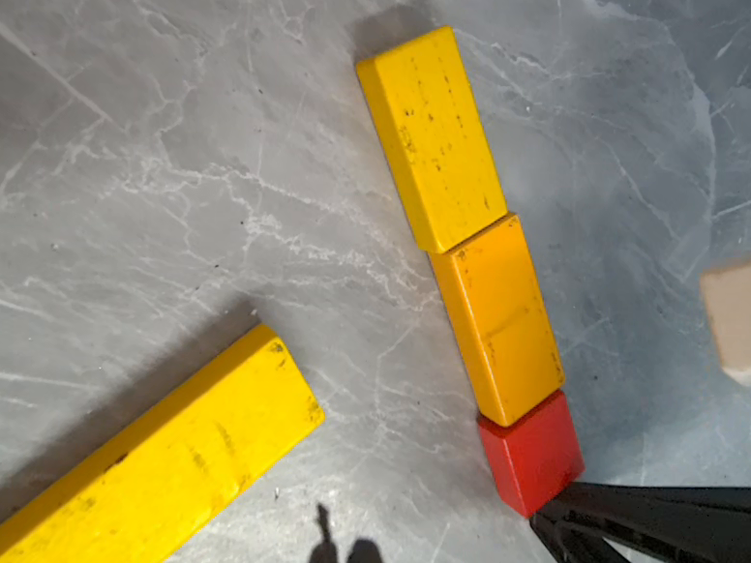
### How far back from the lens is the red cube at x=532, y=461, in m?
0.224 meters

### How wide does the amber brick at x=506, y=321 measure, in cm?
3.2 centimeters

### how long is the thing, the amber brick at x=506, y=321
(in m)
0.061 meters

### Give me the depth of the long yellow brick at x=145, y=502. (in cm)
16.7 centimeters

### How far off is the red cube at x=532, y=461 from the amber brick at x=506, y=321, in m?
0.050 meters

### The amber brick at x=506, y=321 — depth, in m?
0.212 meters

